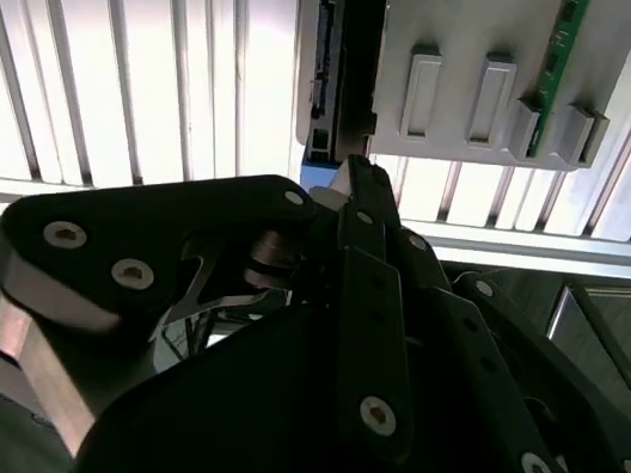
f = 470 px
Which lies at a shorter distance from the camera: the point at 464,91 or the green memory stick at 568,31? the green memory stick at 568,31
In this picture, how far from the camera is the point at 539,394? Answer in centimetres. roughly 9.9 cm
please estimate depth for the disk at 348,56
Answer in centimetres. roughly 15.7 cm
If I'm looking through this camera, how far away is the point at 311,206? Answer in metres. roughly 0.115 m
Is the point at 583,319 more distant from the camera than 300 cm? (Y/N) N
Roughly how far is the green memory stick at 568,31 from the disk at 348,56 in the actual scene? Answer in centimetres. roughly 18.2 cm
